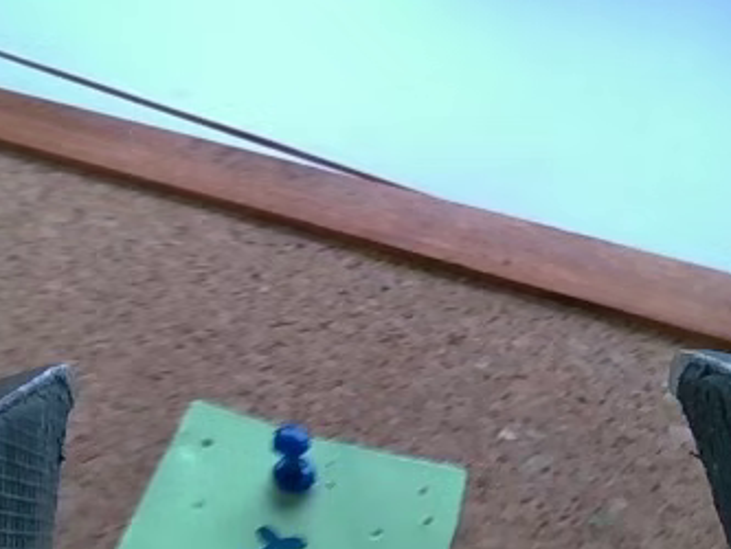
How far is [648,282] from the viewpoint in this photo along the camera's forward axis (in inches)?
7.16

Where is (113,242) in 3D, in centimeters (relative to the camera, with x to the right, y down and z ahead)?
(-5.5, -0.7, 18.4)

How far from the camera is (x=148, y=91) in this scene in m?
0.235

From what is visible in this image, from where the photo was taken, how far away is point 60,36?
0.825 ft

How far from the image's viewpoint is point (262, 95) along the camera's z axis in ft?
0.776

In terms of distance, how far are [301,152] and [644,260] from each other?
86 millimetres

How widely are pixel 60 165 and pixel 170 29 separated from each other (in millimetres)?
74

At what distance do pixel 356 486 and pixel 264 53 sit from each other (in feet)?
0.476

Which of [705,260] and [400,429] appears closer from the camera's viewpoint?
[400,429]

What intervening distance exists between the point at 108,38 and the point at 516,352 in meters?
0.157

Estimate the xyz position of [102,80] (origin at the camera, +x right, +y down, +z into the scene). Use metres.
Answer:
(-0.073, -0.054, 0.238)

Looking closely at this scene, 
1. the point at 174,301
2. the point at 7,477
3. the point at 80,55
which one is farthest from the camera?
the point at 80,55

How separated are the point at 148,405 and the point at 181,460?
1.4 cm

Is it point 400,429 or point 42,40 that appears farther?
point 42,40

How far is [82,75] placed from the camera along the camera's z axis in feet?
0.782

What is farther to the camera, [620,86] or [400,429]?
[620,86]

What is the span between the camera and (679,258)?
8.07 inches

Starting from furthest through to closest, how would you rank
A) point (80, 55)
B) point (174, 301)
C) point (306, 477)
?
point (80, 55), point (174, 301), point (306, 477)

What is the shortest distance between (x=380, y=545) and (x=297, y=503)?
1.6 centimetres

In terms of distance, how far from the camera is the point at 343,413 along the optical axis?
0.519 ft

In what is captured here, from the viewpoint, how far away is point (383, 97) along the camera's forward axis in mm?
239

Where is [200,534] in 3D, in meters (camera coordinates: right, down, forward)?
(-0.028, 0.044, 0.140)

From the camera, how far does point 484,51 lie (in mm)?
255
